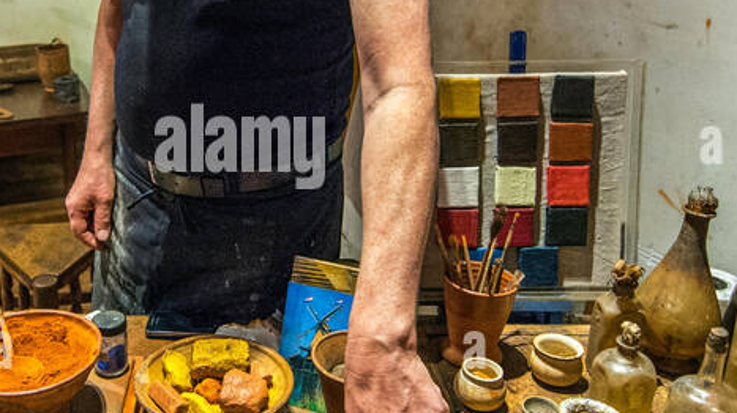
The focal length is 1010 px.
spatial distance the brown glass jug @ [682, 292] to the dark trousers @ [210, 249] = 0.6 metres
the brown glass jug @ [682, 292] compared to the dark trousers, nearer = the brown glass jug
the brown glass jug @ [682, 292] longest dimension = 0.2 metres
